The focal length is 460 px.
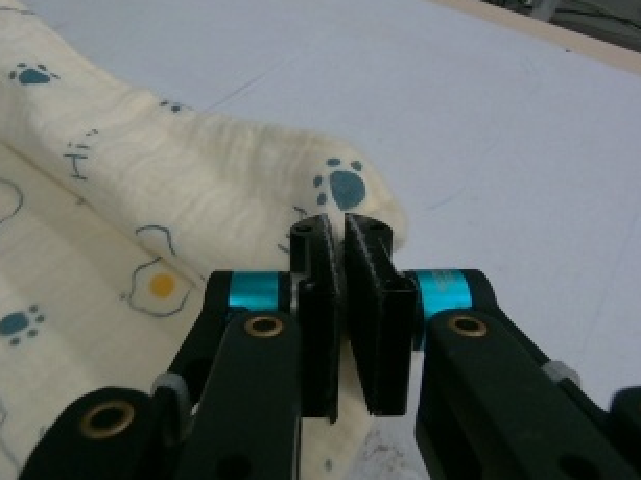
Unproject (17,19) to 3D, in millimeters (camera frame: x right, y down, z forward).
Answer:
(-136, -99, 192)

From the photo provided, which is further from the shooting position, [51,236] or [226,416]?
[51,236]

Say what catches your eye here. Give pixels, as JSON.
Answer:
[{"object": "cloth", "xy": [161, 176]}]

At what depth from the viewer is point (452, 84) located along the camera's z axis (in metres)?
0.274

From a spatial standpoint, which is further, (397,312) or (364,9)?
(364,9)

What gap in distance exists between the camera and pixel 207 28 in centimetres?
30.1

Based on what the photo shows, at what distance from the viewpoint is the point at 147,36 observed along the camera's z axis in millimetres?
291

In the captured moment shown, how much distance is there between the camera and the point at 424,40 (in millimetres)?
305

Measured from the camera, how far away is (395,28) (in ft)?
1.029

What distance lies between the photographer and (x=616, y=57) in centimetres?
31.9

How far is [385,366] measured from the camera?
77 millimetres

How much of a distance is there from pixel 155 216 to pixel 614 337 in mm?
176

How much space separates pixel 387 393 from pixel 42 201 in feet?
0.616

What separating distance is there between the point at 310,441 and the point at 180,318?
6.7cm

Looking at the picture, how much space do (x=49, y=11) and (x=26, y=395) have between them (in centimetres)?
28.2

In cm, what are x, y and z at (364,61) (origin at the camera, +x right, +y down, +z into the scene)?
(2.7, -11.1, 28.4)

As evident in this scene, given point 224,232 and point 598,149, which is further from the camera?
point 598,149

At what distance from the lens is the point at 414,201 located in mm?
213
